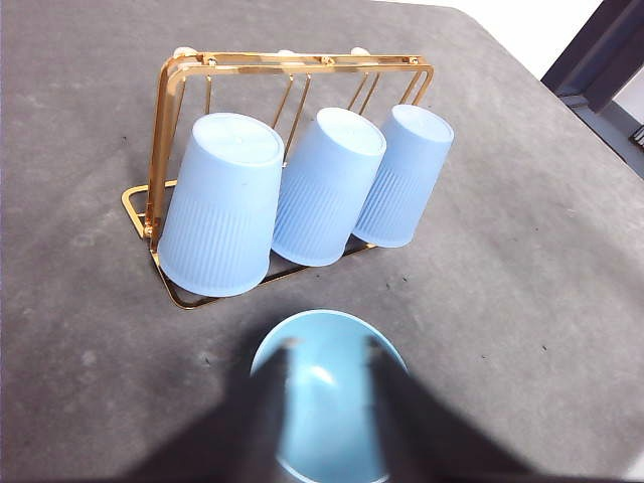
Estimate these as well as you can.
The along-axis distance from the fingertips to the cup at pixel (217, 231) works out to 16.4 centimeters.
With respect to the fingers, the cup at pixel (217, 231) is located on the left.
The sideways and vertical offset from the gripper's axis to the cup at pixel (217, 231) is 7.1 centimeters left and 2.3 centimeters down.
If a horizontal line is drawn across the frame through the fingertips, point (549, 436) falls below it.
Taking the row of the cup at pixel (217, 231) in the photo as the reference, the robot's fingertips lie below it.
